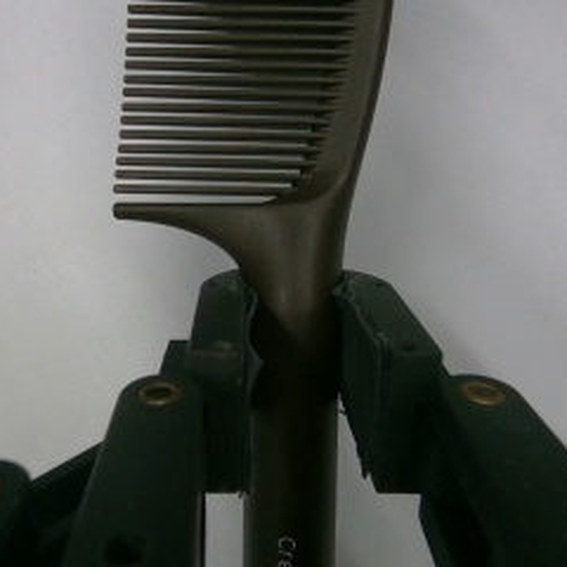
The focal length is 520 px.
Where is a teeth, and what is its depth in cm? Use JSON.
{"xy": [235, 64], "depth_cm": 9.0}
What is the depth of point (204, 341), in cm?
7.6
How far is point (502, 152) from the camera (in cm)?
14.8
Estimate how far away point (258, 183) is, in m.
0.092
